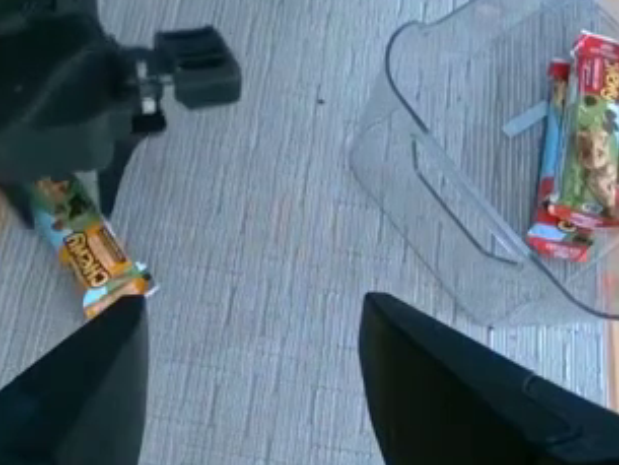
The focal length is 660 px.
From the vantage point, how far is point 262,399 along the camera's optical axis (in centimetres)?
36.8

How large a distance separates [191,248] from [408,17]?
0.729 ft

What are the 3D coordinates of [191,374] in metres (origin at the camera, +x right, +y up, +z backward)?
(-0.065, -0.078, -0.363)

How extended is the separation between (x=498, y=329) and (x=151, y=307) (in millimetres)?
202

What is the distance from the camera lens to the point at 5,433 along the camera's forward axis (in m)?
0.06

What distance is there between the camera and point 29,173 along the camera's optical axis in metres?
0.25

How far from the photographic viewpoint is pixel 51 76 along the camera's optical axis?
23.3cm

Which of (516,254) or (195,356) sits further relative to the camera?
(195,356)

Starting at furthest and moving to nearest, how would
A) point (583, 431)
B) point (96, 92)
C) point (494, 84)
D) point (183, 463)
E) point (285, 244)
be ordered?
point (494, 84)
point (285, 244)
point (183, 463)
point (96, 92)
point (583, 431)

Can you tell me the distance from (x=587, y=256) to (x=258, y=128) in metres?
0.21

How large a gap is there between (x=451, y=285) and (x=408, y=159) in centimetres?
9.0

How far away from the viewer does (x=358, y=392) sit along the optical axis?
0.38 m

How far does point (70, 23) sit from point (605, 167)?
31.4 cm

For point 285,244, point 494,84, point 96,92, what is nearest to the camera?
point 96,92

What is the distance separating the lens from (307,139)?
1.379ft

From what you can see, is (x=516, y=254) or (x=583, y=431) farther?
(x=516, y=254)

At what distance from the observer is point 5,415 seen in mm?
63

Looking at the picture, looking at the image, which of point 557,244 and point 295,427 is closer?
point 295,427

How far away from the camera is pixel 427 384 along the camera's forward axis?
8.3cm

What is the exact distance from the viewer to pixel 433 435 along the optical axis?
3.24 inches

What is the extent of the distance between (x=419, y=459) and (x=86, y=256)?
0.29 m

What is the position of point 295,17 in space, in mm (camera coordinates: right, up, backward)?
(-10, 145, -445)

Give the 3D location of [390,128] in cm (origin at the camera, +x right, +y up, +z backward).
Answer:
(4.0, 5.3, -34.9)
